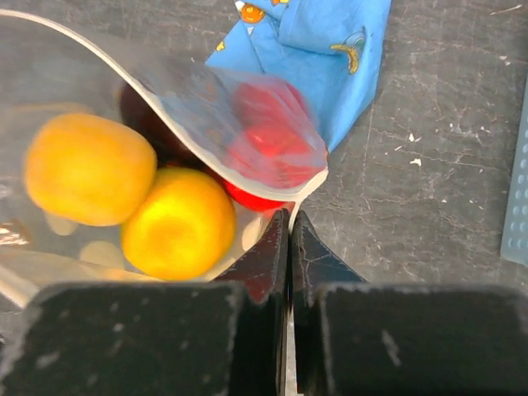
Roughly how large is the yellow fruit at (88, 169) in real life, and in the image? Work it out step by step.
True size ≈ 5.9 cm
Edges: (73, 220), (104, 118)
Size in the image = √((104 − 73)² + (220 − 118)²) = 107 px
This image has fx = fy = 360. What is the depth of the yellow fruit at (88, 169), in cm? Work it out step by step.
Distance from the camera = focal length × true size / size in the image = 360 × 5.9 / 107 = 19.9 cm
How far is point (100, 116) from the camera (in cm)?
19.8
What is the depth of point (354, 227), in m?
0.354
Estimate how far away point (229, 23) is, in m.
0.385
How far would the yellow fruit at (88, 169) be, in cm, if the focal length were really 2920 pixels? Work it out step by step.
Distance from the camera = focal length × true size / size in the image = 2920 × 5.9 / 107 = 161.0 cm
